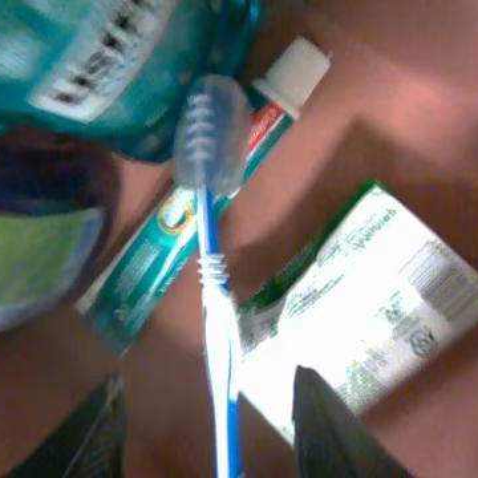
Q: Please estimate the fingertips' distance from the small toothpaste tube seen at (121, 298). Round it.
A: 10 cm
Q: Fingertips: closer than 16 cm to the blue toothbrush seen at (215, 117)? Return a boolean.
A: true
Q: am I lined up on the teal Listerine bottle seen at (80, 68) to within 4 cm
Return a boolean.
A: false
Q: What distance along the pointing axis separates the jaws from the teal Listerine bottle seen at (80, 68)? Round it.
A: 3 cm
